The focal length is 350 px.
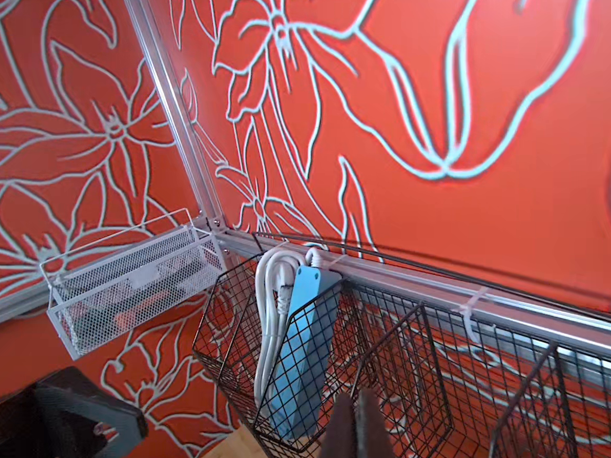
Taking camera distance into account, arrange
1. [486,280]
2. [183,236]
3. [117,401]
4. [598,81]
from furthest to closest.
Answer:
[183,236] > [486,280] > [117,401] > [598,81]

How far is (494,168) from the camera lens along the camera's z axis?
232 millimetres

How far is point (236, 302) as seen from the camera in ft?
2.904

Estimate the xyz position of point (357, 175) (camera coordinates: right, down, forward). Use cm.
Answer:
(5.6, -5.3, 36.6)

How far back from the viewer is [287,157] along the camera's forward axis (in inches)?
18.85

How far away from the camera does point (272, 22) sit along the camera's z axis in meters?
0.390

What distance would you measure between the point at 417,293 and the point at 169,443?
0.754m

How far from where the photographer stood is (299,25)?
353 mm

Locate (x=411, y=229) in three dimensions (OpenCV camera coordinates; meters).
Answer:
(0.102, 0.000, 0.327)

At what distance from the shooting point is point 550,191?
206mm

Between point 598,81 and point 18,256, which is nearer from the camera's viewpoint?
point 598,81

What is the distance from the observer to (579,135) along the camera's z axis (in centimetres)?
18.0

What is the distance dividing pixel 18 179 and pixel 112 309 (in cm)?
27.3

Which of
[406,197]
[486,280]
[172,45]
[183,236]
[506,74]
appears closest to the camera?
[506,74]

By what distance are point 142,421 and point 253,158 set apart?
1.297 ft

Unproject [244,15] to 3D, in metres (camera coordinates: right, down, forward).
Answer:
(-0.072, -0.243, 0.433)

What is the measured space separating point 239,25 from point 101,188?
443 millimetres

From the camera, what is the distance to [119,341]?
770 millimetres

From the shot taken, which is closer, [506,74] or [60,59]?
[506,74]

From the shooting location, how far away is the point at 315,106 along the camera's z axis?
15.04 inches

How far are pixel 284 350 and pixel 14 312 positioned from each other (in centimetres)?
53.8

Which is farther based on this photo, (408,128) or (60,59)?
(60,59)

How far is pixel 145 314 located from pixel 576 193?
633 millimetres
